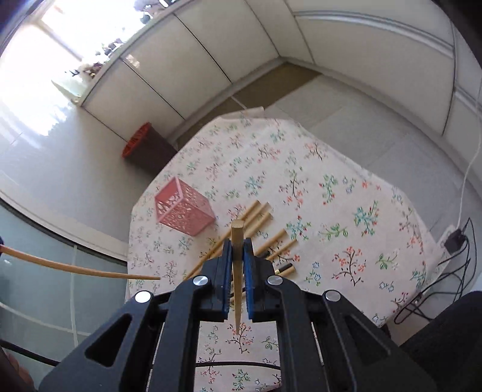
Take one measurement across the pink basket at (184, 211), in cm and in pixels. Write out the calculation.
Real size ~ 12.6 cm
Edge pixels: (158, 192), (206, 227)
Size in the image = sqrt((206 - 158)**2 + (227 - 192)**2) = 59 px
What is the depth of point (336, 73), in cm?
65.6
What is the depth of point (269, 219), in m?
0.32
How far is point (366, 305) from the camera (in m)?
0.17
